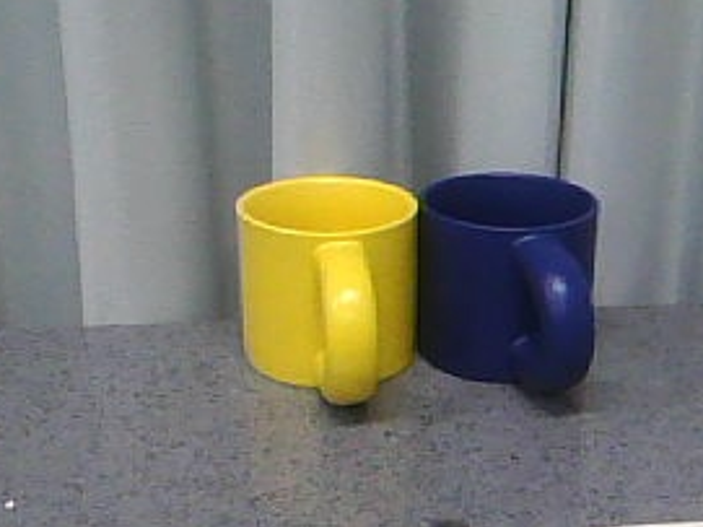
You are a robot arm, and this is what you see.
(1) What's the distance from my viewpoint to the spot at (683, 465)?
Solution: 53.7 centimetres
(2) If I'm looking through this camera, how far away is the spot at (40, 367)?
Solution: 64.3 centimetres
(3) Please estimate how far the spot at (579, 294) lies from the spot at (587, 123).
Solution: 13.1 centimetres
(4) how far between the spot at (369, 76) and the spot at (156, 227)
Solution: 13.7 centimetres
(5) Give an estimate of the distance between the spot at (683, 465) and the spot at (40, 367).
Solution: 31.8 centimetres
